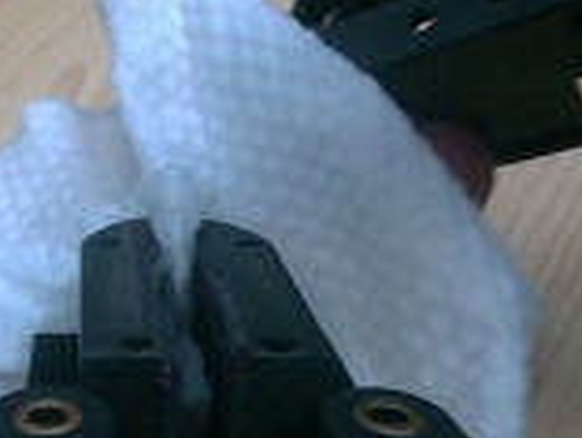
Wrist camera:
How far off is the spot at pixel (372, 135) from whoever took this picture? 10.5 cm
Of the spot at pixel (442, 135) and the spot at pixel (142, 365), which sits deeper in the scene? The spot at pixel (442, 135)
depth of the spot at pixel (79, 87) relative to the spot at pixel (580, 98), how much more 14.0 cm
Tell me the distance between the spot at pixel (75, 35) and the spot at pixel (580, 98). 20.6 cm
Say the depth of the spot at pixel (75, 35). 29.5 cm
